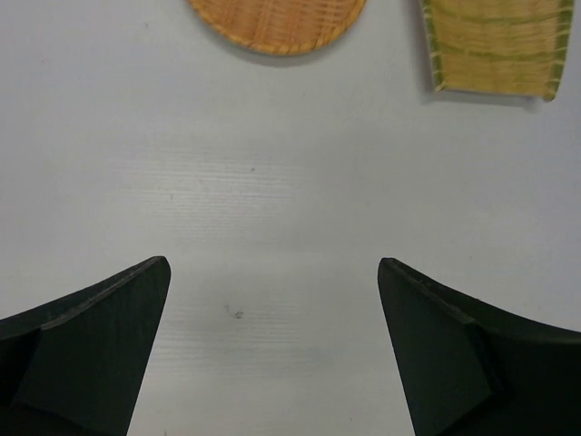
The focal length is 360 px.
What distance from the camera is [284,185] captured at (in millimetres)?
321

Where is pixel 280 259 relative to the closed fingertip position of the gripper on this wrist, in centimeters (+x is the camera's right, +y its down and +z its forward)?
(0.0, 1.5, 16.9)

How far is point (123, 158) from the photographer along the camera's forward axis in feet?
0.989

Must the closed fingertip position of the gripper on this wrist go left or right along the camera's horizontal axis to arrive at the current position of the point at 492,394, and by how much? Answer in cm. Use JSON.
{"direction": "right", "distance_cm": 4.6}

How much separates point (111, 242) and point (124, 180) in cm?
5.4

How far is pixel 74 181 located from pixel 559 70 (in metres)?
0.452

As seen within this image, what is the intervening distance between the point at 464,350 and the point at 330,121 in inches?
11.01

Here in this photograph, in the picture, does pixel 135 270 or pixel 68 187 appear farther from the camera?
pixel 68 187

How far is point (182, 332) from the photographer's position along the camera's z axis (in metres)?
0.304

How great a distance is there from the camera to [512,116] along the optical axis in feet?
1.178

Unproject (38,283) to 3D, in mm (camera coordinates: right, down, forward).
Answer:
(-204, 49, 288)

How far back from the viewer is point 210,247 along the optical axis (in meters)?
0.310

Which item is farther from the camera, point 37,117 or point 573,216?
point 573,216

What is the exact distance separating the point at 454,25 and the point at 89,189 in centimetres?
36.6

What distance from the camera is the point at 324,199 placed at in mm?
326

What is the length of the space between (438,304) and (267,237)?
23.2 centimetres

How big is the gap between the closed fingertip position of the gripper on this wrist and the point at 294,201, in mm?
177

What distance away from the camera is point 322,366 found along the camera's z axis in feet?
1.051

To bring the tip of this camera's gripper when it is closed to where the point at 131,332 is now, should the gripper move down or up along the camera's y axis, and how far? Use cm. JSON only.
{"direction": "down", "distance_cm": 1.8}

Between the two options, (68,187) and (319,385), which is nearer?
(68,187)

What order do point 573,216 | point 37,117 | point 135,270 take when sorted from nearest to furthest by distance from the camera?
point 135,270, point 37,117, point 573,216

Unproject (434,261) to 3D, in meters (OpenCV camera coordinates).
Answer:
(0.142, 0.036, 0.340)

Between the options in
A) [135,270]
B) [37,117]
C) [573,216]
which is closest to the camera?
[135,270]

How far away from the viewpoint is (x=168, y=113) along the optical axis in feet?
1.012

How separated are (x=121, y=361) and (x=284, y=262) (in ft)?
0.712

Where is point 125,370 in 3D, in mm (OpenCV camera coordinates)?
(-51, 46, 111)

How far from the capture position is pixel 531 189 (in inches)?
14.14
